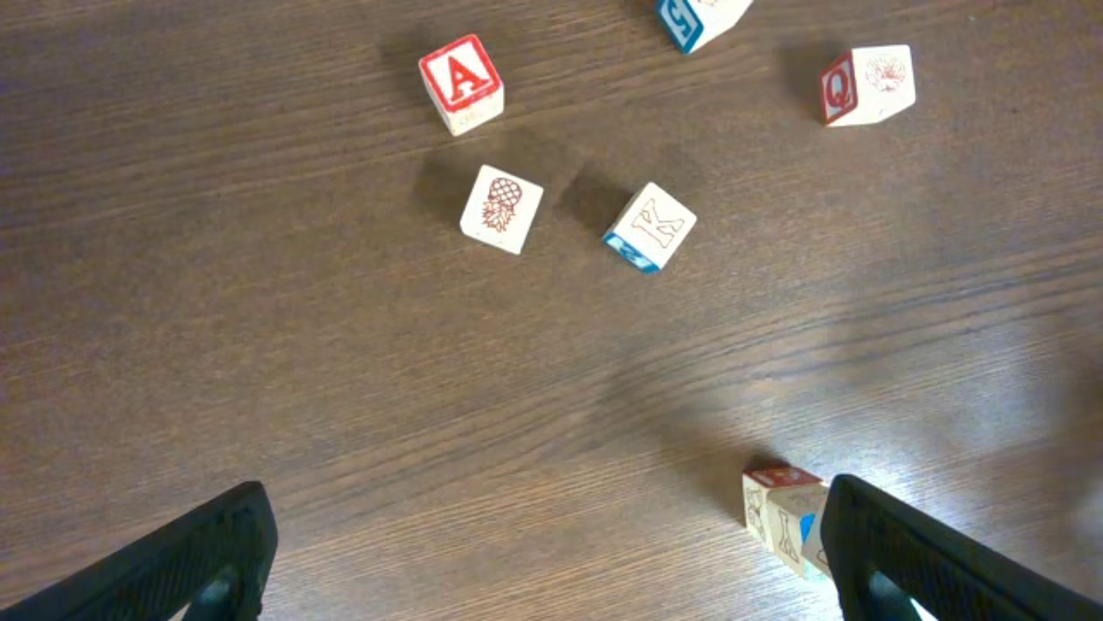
The distance between the lens and the butterfly block at (x=461, y=78) is 26.1 cm.
Width-wise, the butterfly block at (x=461, y=78) comes in at 3.3 cm.
